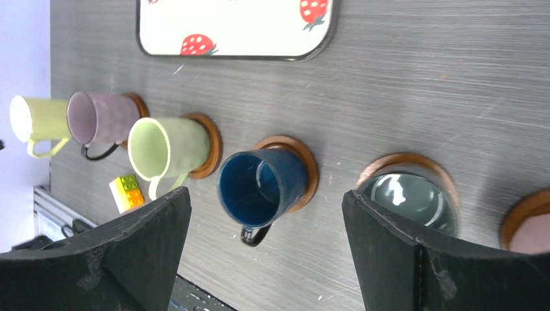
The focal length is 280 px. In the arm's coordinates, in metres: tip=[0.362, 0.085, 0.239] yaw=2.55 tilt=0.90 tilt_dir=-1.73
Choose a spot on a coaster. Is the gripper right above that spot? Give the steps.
Coaster: pixel (287, 142)
Spot straight below the gripper: (353, 160)
Error right in the picture: about -0.085 m
Error up in the picture: about 0.021 m
Picture right, in the arm's axes = (cos(yaw), sin(yaw)) = (cos(2.55), sin(2.55)) = (-0.830, 0.558)
Picture up, in the arm's axes = (-sin(yaw), cos(yaw)) = (-0.558, -0.830)
Move = error right * picture right + error up * picture up = -0.085 * (-0.830, 0.558) + 0.021 * (-0.558, -0.830) = (0.059, -0.065) m
New position = tip + move = (0.362, 0.085) + (0.059, -0.065) = (0.421, 0.020) m
Length of the move = sqrt(0.059^2 + (-0.065)^2) = 0.088 m
Lined up (within 0.02 m)? 0.088 >= 0.02, so no
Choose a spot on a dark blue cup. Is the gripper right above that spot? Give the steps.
Dark blue cup: pixel (262, 179)
Spot straight below the gripper: (353, 160)
Error right in the picture: about -0.124 m
Error up in the picture: about -0.031 m
Picture right, in the arm's axes = (cos(yaw), sin(yaw)) = (cos(2.55), sin(2.55)) = (-0.830, 0.558)
Picture up, in the arm's axes = (-sin(yaw), cos(yaw)) = (-0.558, -0.830)
Move = error right * picture right + error up * picture up = -0.124 * (-0.830, 0.558) + (-0.031) * (-0.558, -0.830) = (0.120, -0.043) m
New position = tip + move = (0.362, 0.085) + (0.120, -0.043) = (0.482, 0.042) m
Length of the move = sqrt(0.120^2 + (-0.043)^2) = 0.127 m
Lined up (within 0.02 m)? 0.127 >= 0.02, so no
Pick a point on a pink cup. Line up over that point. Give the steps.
Pink cup: pixel (102, 113)
Spot straight below the gripper: (353, 160)
Error right in the picture: about -0.381 m
Error up in the picture: about 0.067 m
Picture right, in the arm's axes = (cos(yaw), sin(yaw)) = (cos(2.55), sin(2.55)) = (-0.830, 0.558)
Picture up, in the arm's axes = (-sin(yaw), cos(yaw)) = (-0.558, -0.830)
Move = error right * picture right + error up * picture up = -0.381 * (-0.830, 0.558) + 0.067 * (-0.558, -0.830) = (0.279, -0.268) m
New position = tip + move = (0.362, 0.085) + (0.279, -0.268) = (0.641, -0.183) m
Length of the move = sqrt(0.279^2 + (-0.268)^2) = 0.387 m
Already lined up (within 0.02 m)? 0.387 >= 0.02, so no
